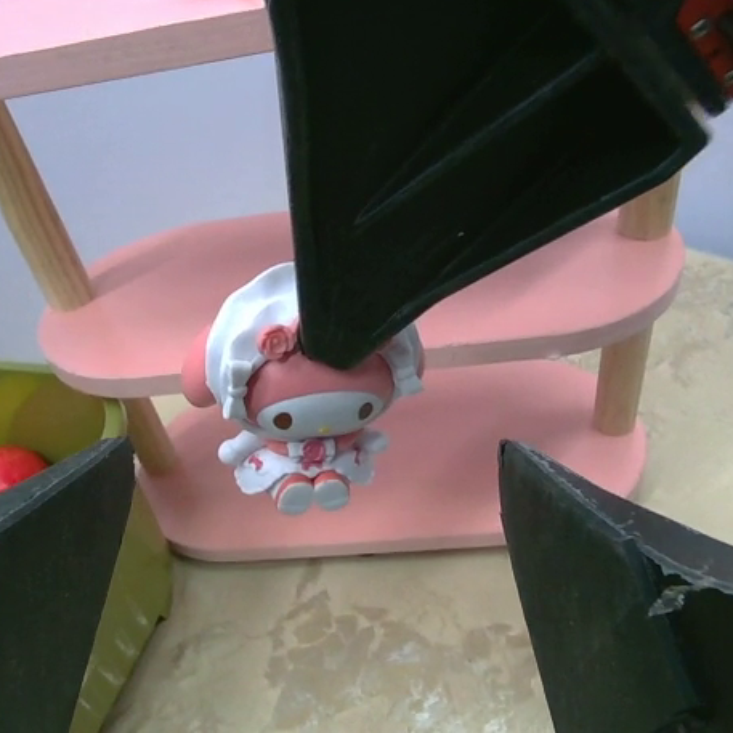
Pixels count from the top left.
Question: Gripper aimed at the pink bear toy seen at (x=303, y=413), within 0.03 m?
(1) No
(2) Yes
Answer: (2)

